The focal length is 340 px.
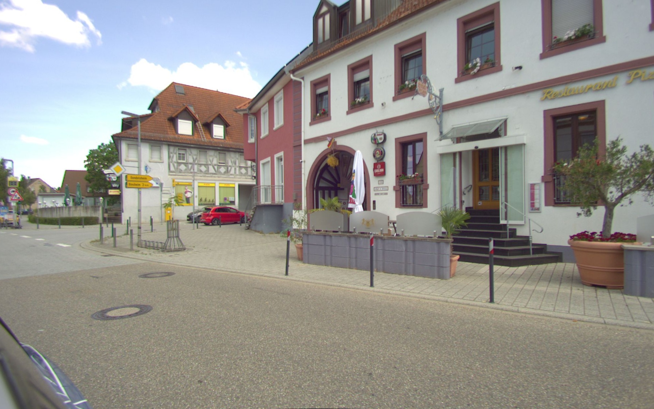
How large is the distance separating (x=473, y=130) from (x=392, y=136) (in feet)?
9.17

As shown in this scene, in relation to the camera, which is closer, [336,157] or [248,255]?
[248,255]

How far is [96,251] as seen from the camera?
12.5m

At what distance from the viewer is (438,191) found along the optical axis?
11.1 m

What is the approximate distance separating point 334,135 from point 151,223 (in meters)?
23.3

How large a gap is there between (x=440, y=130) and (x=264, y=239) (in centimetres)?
835

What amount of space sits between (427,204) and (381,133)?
10.1 ft

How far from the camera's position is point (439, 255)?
7043 mm

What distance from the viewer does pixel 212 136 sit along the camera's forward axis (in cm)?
3515

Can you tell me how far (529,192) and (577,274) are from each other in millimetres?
2790

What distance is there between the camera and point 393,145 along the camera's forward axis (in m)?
12.3

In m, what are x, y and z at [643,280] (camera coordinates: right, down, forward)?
(5.22, 1.22, 5.51)

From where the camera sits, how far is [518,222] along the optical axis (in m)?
9.42

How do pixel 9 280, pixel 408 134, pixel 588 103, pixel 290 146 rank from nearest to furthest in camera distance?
1. pixel 9 280
2. pixel 588 103
3. pixel 408 134
4. pixel 290 146

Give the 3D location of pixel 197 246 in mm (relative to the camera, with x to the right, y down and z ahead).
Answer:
(-4777, 1599, 13018)

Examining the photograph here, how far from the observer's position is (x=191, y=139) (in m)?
33.4

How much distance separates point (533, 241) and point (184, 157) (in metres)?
31.0

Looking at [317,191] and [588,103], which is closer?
[588,103]

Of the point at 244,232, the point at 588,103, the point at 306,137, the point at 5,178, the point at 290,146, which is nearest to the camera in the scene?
the point at 588,103

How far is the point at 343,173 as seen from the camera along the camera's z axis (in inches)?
571

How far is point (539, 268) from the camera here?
7821 millimetres

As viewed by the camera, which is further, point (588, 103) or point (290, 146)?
point (290, 146)

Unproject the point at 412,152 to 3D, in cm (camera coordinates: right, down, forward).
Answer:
(317, -172, 1188)
